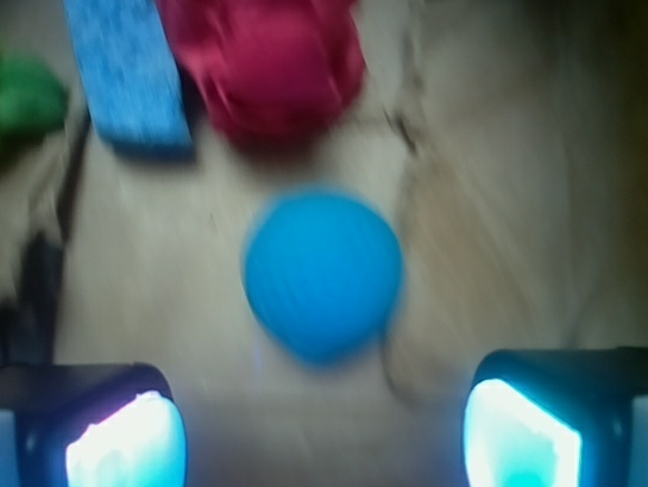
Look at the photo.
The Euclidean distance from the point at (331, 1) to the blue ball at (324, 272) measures 5.8 centimeters.
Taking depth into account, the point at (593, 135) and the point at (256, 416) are 13.4 centimeters apart.
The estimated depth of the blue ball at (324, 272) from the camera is 8.4 centimeters.
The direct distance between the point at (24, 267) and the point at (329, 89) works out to 9.4 centimeters.
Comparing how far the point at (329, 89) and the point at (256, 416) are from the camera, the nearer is the point at (329, 89).
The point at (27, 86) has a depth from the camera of 10.2 centimeters.
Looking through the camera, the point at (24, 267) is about 10.0 centimeters away.
